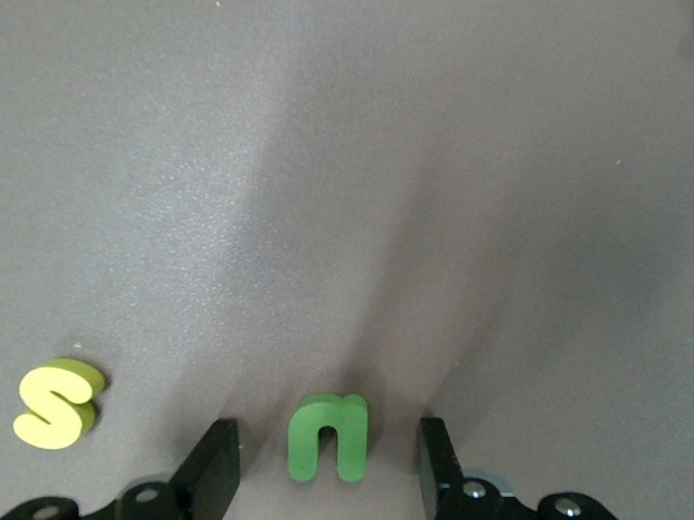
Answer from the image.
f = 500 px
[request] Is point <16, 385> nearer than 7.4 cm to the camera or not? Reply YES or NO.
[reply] NO.
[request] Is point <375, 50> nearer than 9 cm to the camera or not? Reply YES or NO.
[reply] NO.
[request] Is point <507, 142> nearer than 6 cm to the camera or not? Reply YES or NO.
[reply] NO.
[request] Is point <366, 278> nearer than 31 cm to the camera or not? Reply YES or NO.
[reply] YES.
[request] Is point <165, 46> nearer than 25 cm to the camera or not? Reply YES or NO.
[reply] YES.
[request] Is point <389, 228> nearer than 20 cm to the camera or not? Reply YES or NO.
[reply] YES.
